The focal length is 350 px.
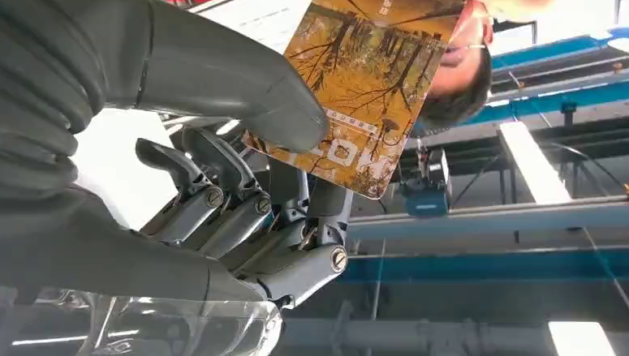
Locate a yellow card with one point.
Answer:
(371, 83)

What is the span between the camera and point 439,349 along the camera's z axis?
192.5cm

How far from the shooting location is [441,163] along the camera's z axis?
7.167 ft

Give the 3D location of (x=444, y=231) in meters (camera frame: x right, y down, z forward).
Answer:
(0.931, 0.385, 2.497)

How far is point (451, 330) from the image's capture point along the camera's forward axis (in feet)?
6.465

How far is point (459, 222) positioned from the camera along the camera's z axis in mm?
2443

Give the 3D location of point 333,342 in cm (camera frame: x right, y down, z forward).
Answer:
(12.4, 105.4, 221.9)

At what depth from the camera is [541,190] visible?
256.0 cm

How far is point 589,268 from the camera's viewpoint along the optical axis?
7.355 feet

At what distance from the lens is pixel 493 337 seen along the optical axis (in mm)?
1891

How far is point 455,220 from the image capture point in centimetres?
244.4
